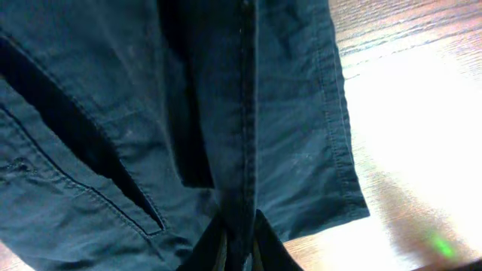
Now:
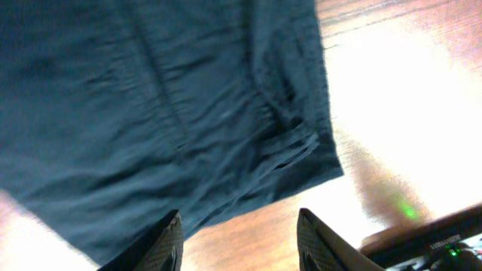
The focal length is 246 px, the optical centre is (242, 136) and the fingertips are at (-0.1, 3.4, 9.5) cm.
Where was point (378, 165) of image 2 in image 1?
[408, 200]
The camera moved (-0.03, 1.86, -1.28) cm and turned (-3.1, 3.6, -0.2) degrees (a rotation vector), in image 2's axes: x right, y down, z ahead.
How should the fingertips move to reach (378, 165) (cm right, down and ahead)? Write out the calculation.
Same point in image 1: (408, 200)
Lens distortion: small
Without the rotation = (408, 200) rotated by (3.1, -3.6, 0.2) degrees = (384, 184)
Shift in y = 184 − 165 = 19 px
Pixels from centre = 184 − 136 = 48 px
Depth = (focal length × move down − pixels from centre × move ahead) ÷ shift = (246 × 1.86 − 48 × (-1.28)) ÷ 19 = (457.56 − (-61.44)) ÷ 19 = 519 ÷ 19 = 27.3 cm
Right of the camera ≈ 15.3 cm
Down from the camera ≈ 3.4 cm
Offset = (right, down, depth) − fingertips = (15.3, 3.4, 27.3) − (-0.1, 3.4, 9.5) = (15.4, 0.0, 17.8) cm
Between the fingers? no
